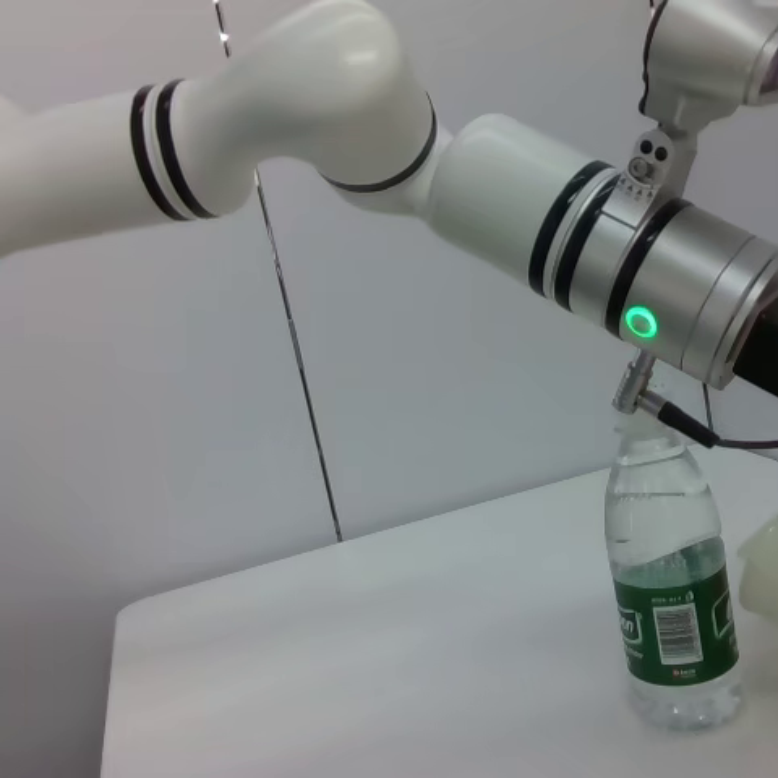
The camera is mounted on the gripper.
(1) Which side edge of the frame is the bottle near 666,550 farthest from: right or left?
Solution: left
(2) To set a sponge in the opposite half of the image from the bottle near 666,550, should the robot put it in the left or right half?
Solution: left
